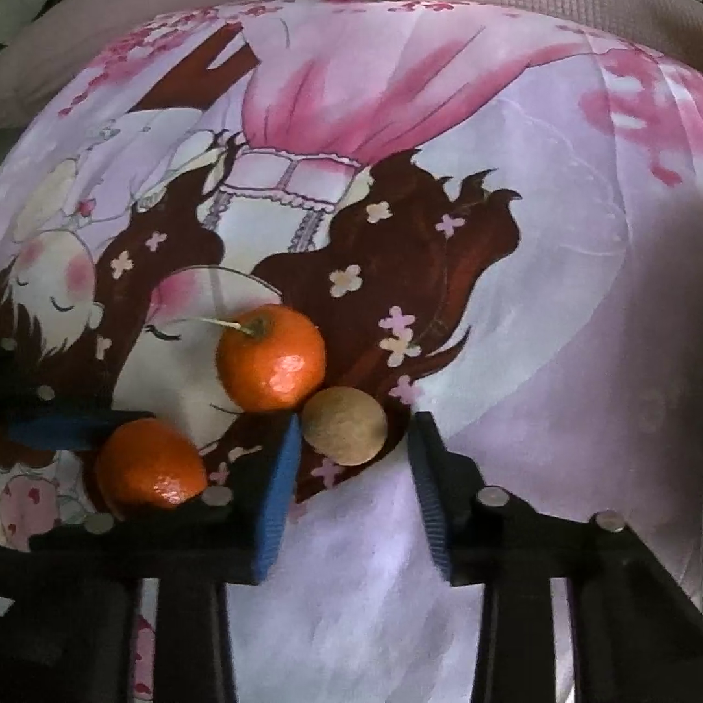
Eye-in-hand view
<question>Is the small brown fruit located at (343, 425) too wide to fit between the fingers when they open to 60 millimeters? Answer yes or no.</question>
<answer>No</answer>
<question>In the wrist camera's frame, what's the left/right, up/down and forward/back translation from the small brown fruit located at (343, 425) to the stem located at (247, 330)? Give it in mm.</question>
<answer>Left: 31 millimeters, up: 28 millimeters and forward: 7 millimeters</answer>
